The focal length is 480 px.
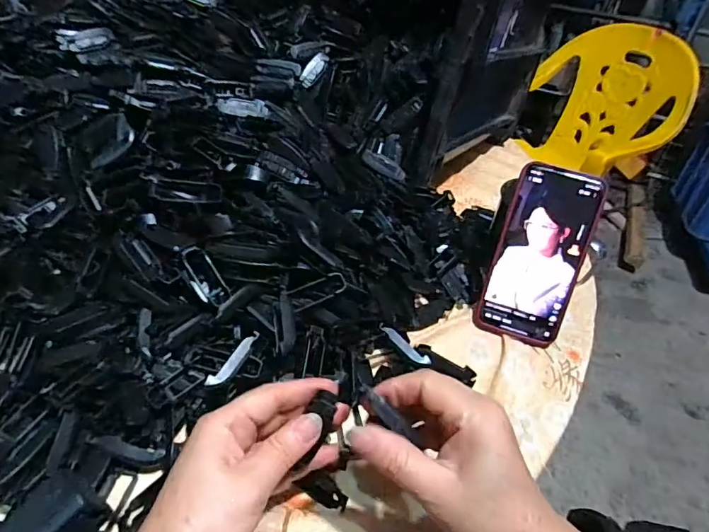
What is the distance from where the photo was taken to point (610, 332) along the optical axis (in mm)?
1733

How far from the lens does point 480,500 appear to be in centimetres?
23.4

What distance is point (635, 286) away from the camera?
187.5 cm

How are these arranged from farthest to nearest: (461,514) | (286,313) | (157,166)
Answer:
1. (157,166)
2. (286,313)
3. (461,514)

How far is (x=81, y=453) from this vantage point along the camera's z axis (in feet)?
1.053

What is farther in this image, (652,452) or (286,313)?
(652,452)

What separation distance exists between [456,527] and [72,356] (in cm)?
28.3

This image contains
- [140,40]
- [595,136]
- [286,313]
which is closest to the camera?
[286,313]

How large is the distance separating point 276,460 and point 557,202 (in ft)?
1.107

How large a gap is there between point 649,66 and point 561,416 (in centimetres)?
153.2

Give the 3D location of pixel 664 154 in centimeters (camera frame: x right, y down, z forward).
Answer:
(154.0, -55.3, 237.9)

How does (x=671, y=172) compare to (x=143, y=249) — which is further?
(x=671, y=172)

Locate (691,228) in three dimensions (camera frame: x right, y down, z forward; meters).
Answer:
(1.383, -0.152, 1.966)

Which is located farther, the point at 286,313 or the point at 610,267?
the point at 610,267

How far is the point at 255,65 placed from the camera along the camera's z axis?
52.6cm

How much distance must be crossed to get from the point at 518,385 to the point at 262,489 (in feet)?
0.838

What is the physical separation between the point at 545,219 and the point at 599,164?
3.336 ft

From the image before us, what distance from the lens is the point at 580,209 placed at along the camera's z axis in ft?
1.437

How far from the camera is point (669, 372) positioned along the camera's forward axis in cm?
154.5

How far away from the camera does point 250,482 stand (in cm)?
23.8

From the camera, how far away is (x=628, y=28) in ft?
5.143

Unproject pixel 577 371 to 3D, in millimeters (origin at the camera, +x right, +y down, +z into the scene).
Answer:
(205, 96, 439)

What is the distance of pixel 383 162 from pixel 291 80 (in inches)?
5.74
